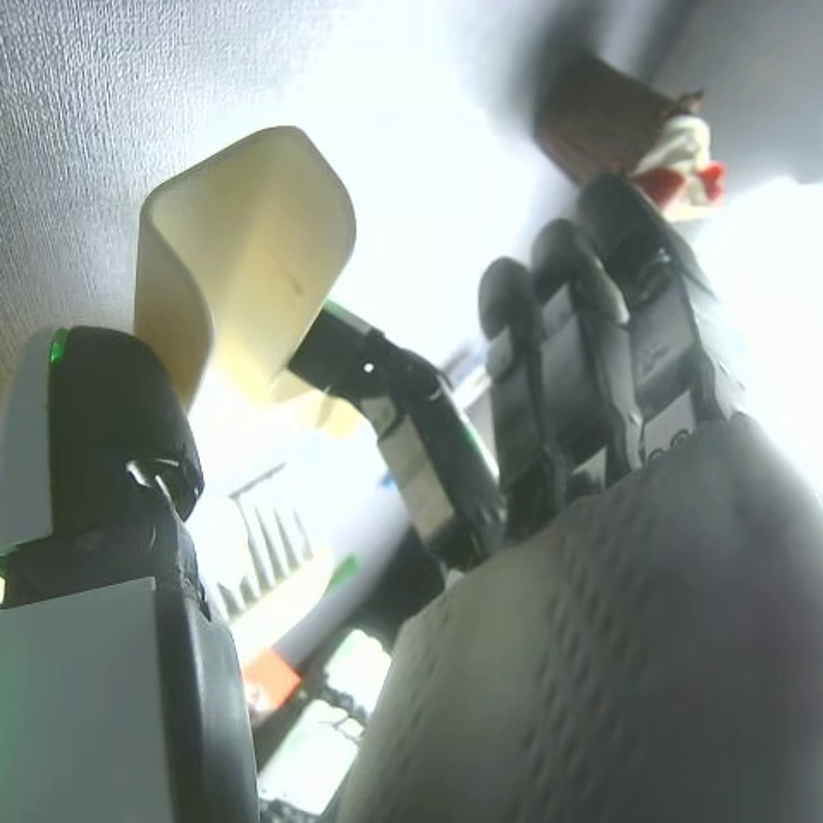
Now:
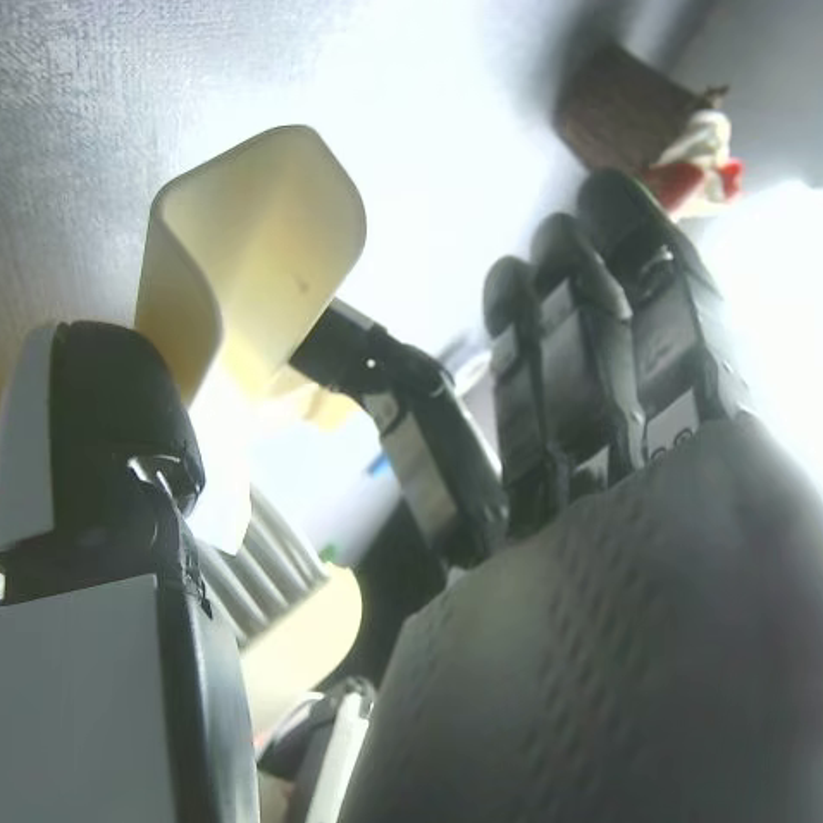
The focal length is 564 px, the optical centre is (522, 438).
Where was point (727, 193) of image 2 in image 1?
[710, 196]
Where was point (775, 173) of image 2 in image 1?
[762, 171]
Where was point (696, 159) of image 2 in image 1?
[675, 165]
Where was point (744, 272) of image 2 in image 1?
[740, 272]
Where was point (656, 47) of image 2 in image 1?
[635, 55]
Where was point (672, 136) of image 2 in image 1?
[648, 144]
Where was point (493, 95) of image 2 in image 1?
[466, 115]
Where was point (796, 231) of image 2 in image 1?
[789, 228]
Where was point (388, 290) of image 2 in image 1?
[378, 309]
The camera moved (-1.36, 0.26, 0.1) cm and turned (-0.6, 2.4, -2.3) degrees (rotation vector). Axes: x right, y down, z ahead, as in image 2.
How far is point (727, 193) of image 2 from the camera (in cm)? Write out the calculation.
Match in image 1: (710, 196)
Lens distortion: small
With the camera's turn undone = (710, 196) rotated by (0.6, -2.4, 2.3) degrees = (694, 199)
Disparity in x = 694 - 727 = -33 px
Pixels from centre = 694 - 522 = 172 px
Depth = (focal length * move right - pixels from centre * move ahead) / disparity = (564 * (-1.36) - 172 * 0.1) / (-33) = (-767.04 - 17.2) / (-33) = -784.24 / (-33) = 23.8 cm
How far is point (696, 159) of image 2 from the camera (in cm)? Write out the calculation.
Match in image 1: (675, 165)
Lens distortion: small
With the camera's turn undone = (675, 165) rotated by (0.6, -2.4, 2.3) degrees = (661, 167)
Disparity in x = 661 - 696 = -35 px
Pixels from centre = 661 - 522 = 139 px
Depth = (focal length * move right - pixels from centre * move ahead) / disparity = (564 * (-1.36) - 139 * 0.1) / (-35) = (-767.04 - 13.9) / (-35) = -780.94 / (-35) = 22.3 cm
